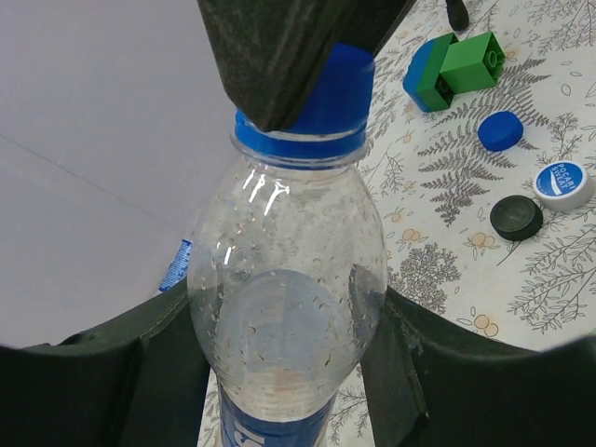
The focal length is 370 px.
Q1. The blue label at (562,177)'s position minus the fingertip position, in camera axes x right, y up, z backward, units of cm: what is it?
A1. 17.3, 4.9, -8.0

